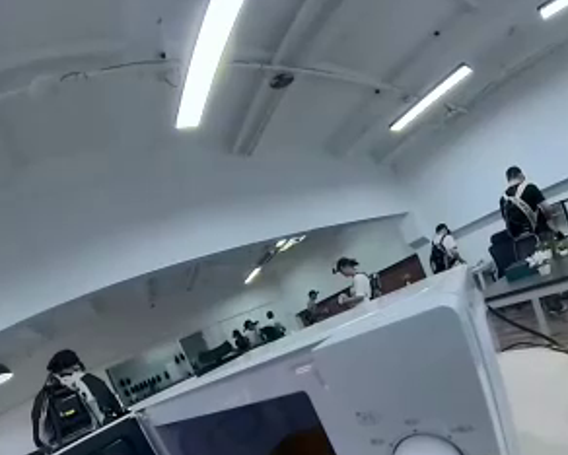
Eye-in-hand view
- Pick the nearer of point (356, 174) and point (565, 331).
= point (565, 331)
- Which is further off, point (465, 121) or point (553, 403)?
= point (465, 121)
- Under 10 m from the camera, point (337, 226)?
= yes
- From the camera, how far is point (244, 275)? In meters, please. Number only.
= 4.90
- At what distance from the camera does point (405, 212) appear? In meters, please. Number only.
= 4.94
